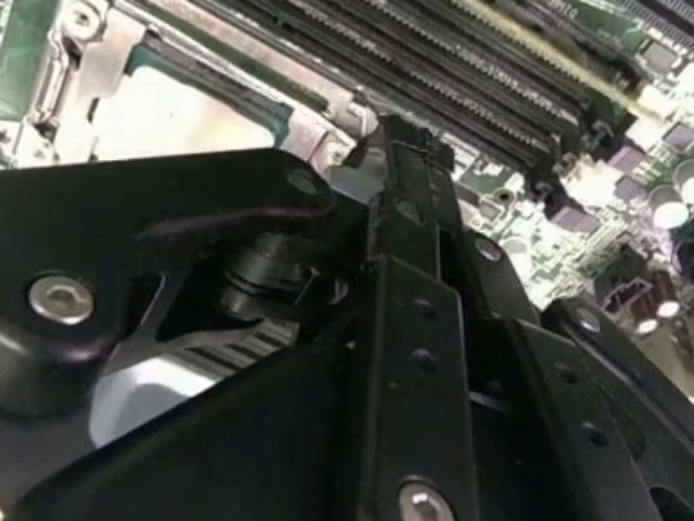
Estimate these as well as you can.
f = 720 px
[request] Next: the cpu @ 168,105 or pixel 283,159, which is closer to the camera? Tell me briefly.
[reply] For the cpu @ 168,105 versus pixel 283,159, closer to the camera is pixel 283,159.
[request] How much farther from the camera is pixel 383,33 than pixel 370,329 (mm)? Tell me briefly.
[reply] Seen from the camera, pixel 383,33 lies further off than pixel 370,329 by about 75mm.
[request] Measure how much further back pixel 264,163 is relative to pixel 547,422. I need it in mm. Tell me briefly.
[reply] Seen from the camera, pixel 264,163 lies further off than pixel 547,422 by about 25mm.
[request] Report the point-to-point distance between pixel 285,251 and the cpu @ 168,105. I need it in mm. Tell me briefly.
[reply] A string stretched from pixel 285,251 to the cpu @ 168,105 would measure 86mm.
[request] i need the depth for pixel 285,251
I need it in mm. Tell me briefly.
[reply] Pixel 285,251 lies at roughly 107mm from the camera.
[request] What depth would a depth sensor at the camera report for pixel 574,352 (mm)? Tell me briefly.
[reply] The range from the camera to pixel 574,352 is 98mm.
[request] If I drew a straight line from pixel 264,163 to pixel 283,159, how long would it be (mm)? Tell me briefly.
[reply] Pixel 264,163 and pixel 283,159 sit about 5mm from each other.
